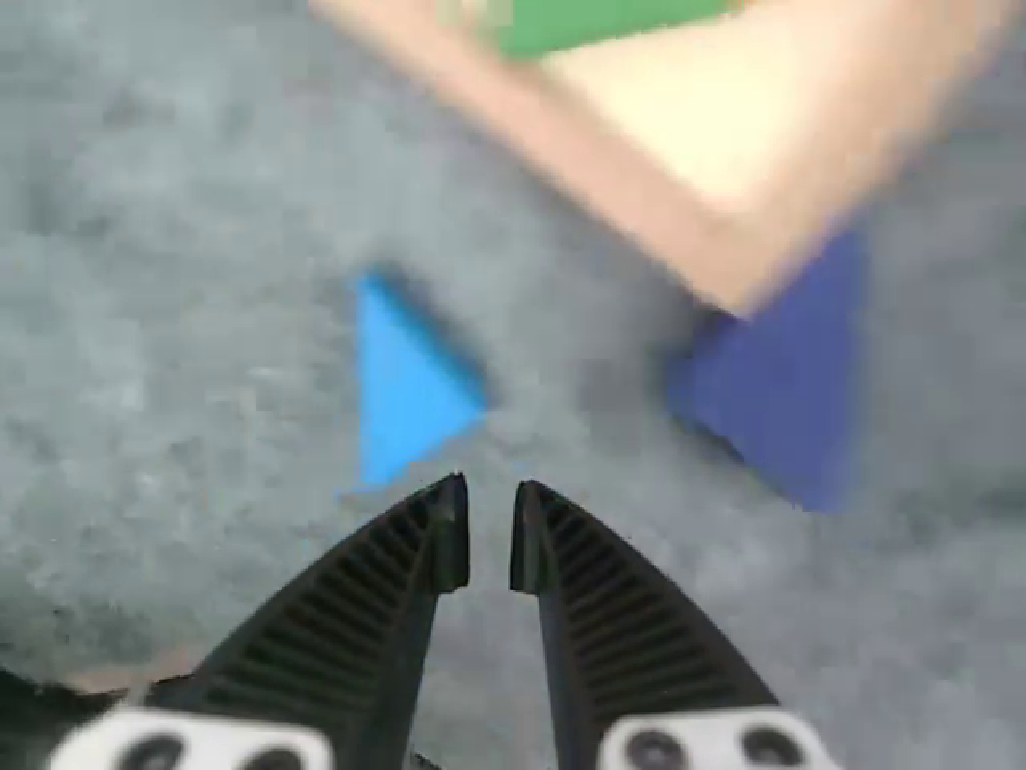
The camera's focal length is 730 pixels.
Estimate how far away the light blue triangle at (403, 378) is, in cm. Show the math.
Actual span ≈ 2.5 cm
Opposite edges: (359, 380), (482, 377)
Span in the image = √((482 - 359)² + (380 - 377)²) = 123 px
Distance from the camera = focal length · actual span / span in the image = 730 · 2.5 / 123 = 14.8 cm
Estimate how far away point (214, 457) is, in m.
0.161
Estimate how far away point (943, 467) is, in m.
0.154
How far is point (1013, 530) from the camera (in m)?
0.162
